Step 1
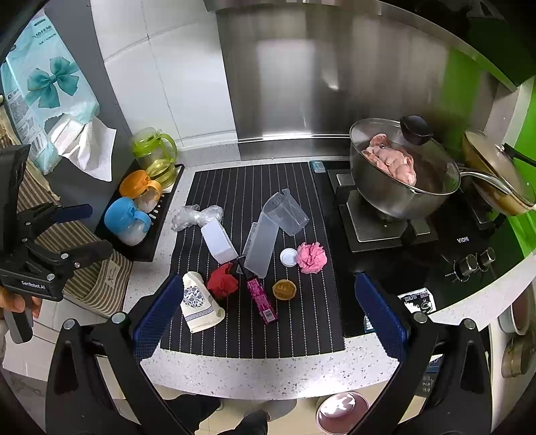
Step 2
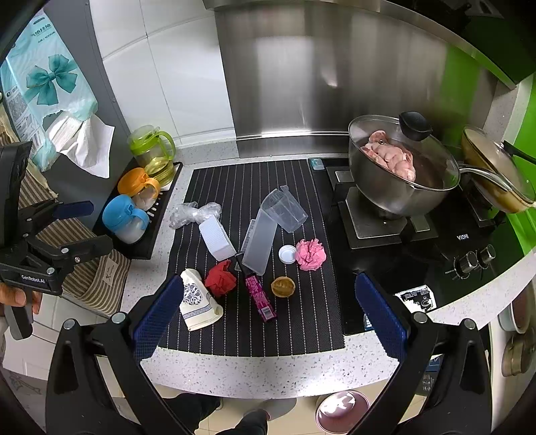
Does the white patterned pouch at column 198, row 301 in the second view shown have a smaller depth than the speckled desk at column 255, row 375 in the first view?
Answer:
No
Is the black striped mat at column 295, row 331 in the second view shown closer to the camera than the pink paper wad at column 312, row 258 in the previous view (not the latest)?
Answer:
Yes
